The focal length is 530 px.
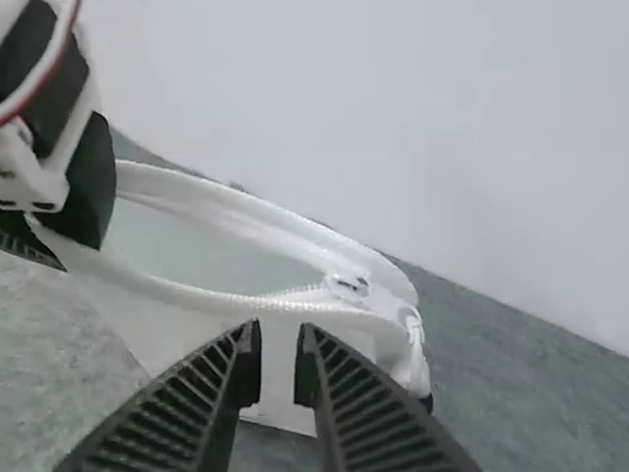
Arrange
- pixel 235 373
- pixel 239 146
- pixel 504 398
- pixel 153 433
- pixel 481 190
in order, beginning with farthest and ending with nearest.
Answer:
1. pixel 239 146
2. pixel 481 190
3. pixel 504 398
4. pixel 235 373
5. pixel 153 433

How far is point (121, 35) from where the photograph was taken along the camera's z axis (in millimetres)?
617

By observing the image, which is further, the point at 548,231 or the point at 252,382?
the point at 548,231

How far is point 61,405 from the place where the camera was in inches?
13.00

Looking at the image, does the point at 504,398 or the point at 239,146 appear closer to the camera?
the point at 504,398

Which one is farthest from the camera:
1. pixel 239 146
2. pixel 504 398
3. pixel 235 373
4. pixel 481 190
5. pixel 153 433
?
pixel 239 146

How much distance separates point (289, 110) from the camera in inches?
21.07

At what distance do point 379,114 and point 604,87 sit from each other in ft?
0.58

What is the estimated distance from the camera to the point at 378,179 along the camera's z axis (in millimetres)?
504

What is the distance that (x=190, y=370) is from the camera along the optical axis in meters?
0.10

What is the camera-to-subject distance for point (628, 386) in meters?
0.38

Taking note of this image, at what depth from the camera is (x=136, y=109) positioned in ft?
2.19

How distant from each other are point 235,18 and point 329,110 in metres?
0.14

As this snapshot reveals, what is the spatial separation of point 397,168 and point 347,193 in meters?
0.06

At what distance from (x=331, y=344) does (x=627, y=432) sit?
32.5 cm

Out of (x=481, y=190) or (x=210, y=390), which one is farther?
(x=481, y=190)

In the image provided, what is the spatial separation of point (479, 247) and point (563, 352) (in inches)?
4.44

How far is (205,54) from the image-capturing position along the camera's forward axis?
566mm

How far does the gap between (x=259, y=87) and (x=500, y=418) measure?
380 millimetres

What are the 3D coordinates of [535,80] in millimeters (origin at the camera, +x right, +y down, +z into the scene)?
(163, -115, 393)

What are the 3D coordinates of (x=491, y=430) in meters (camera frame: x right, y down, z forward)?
(0.111, 0.122, 0.337)

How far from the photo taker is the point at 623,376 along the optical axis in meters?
0.39

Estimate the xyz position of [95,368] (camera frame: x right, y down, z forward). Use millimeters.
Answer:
(-148, 89, 358)
